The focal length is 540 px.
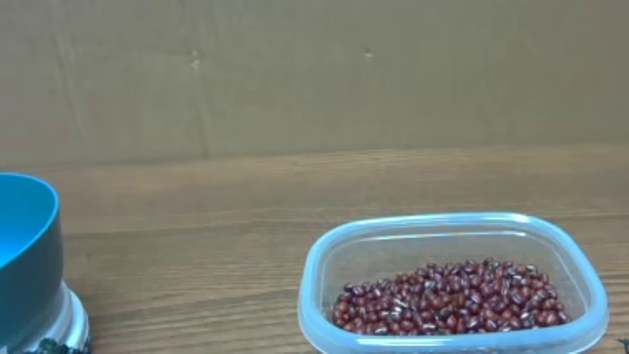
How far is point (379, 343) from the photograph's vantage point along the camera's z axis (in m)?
0.249

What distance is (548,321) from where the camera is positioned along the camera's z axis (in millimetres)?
282

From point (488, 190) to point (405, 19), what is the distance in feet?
0.657

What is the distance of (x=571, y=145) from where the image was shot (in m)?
0.596

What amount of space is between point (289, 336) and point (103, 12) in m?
0.414

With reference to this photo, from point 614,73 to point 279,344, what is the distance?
0.473 metres

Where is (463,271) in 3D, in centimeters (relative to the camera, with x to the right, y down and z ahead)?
(9.3, 5.9, 32.8)

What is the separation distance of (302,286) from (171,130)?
15.63 inches

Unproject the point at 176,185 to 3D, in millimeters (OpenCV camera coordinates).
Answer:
(-146, 9, 589)

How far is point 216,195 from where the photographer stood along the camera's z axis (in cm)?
55.9

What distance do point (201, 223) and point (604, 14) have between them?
46.5 centimetres

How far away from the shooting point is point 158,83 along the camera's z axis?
0.616 meters

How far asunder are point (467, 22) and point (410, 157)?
15.6 cm

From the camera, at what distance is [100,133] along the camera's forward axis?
649mm

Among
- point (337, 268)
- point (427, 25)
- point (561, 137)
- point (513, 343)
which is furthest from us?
point (561, 137)

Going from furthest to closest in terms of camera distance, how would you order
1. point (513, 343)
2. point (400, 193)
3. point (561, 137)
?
point (561, 137) > point (400, 193) > point (513, 343)

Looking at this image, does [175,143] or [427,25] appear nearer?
[427,25]

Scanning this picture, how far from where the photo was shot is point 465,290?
312mm

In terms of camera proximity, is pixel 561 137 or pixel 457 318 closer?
pixel 457 318

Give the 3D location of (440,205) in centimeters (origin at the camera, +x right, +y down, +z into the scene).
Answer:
(11.9, 2.7, 50.0)

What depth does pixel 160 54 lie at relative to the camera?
602mm

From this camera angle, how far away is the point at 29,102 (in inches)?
25.14

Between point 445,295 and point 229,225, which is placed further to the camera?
point 229,225
